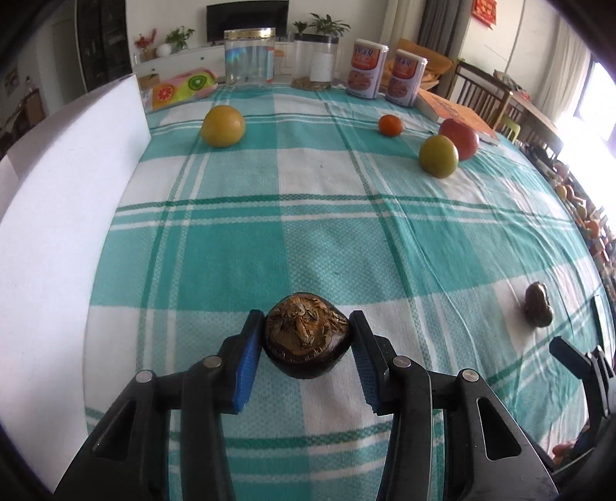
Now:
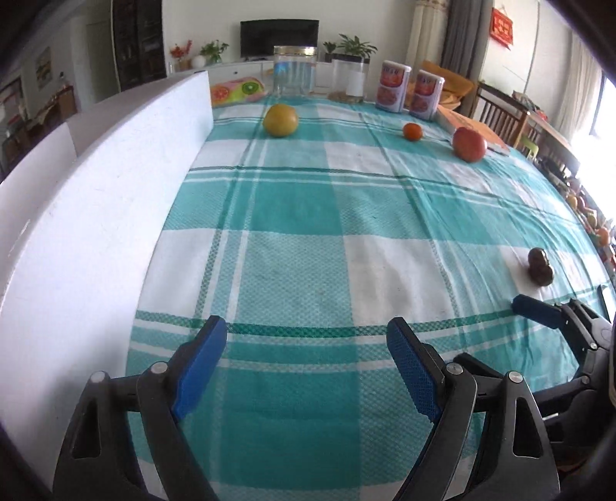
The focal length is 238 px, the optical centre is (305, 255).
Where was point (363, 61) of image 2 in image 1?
[330, 40]
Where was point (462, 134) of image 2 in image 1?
[450, 128]
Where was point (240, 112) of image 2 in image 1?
[184, 114]
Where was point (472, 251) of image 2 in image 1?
[462, 302]
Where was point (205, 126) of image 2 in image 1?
[138, 143]
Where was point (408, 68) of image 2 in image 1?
[384, 48]
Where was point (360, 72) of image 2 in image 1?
[328, 54]
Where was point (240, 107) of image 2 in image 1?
[186, 107]
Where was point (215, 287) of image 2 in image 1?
hidden
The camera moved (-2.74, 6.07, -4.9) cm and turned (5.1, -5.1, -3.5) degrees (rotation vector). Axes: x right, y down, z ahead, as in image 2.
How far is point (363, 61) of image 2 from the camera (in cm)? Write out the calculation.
Match in image 1: (330, 40)
Lens distortion: too large to triangulate
Estimated depth: about 37.3 cm
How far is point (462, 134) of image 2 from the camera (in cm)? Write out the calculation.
Match in image 1: (450, 128)
Lens distortion: too large to triangulate
Estimated depth: about 29.6 cm
